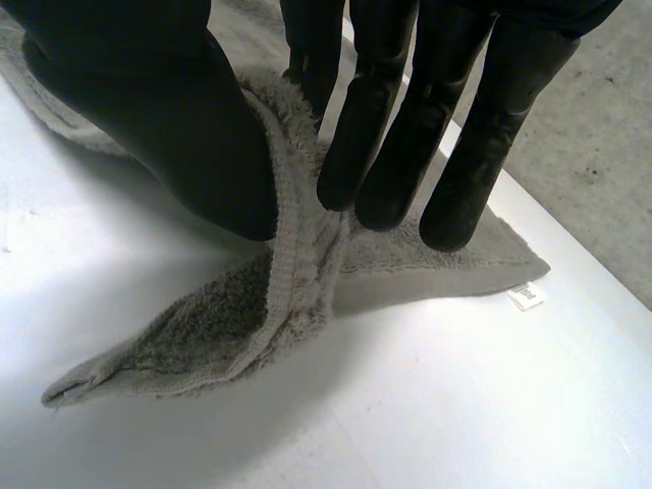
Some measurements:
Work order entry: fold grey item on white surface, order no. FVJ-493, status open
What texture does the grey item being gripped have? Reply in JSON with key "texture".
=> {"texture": "fluffy"}
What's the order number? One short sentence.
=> The order number is FVJ-493.
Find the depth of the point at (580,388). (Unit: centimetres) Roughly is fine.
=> Its depth is about 34 cm.
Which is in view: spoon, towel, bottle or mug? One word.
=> Towel
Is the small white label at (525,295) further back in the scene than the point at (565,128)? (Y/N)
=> N
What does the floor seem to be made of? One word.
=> Concrete
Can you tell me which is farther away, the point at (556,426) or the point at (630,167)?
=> The point at (630,167), I'd say.
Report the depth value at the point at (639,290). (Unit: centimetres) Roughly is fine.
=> I'd estimate 52 cm.
